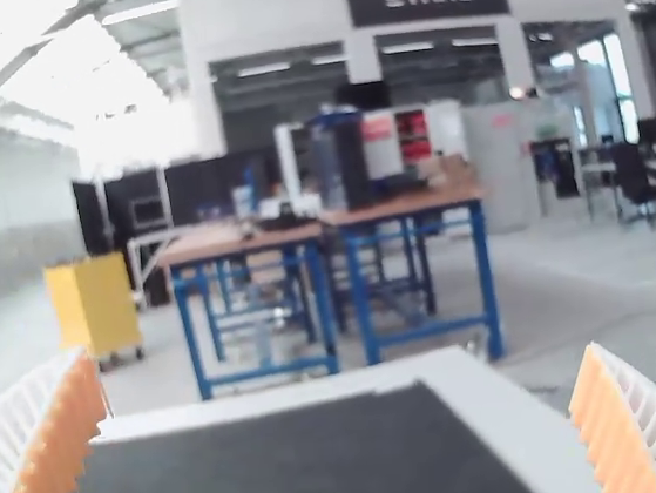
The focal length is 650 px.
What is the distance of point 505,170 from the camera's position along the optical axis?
6705 millimetres

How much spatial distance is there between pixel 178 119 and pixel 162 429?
19.493ft

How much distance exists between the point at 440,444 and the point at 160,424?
508 mm

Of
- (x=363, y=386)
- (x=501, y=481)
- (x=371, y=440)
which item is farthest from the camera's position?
(x=363, y=386)

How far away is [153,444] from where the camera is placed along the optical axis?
3.078 ft

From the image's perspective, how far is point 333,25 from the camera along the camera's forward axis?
514.2cm

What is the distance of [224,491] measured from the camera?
732 mm

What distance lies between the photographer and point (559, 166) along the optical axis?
22.035 ft

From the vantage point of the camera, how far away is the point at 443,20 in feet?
16.92

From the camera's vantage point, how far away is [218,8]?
514.4 centimetres

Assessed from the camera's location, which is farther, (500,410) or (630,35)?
(630,35)

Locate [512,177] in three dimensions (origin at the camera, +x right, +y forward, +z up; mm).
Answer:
(1984, 6720, 749)

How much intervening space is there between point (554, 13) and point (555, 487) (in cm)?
547.3

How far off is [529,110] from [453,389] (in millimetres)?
6148

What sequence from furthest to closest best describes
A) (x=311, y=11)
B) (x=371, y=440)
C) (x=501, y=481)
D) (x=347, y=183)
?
1. (x=311, y=11)
2. (x=347, y=183)
3. (x=371, y=440)
4. (x=501, y=481)

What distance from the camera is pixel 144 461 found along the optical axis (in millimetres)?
865

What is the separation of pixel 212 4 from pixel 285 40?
0.73 m

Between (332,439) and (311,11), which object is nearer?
(332,439)

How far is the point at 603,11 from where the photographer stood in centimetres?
512.6

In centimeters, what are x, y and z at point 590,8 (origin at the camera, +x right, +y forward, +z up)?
(242.5, 512.9, 222.3)

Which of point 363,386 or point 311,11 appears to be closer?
point 363,386

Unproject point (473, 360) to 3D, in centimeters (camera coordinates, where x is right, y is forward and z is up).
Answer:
(25.0, 107.6, -19.6)

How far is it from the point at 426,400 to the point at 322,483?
26.5 centimetres
